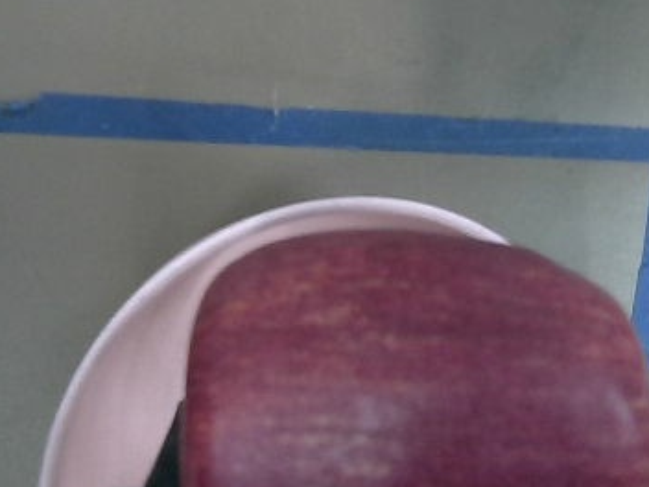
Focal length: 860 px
What distance is the apple from the robot's fingertips? Use cm. A rough figure will do. Don't use digits.
five centimetres
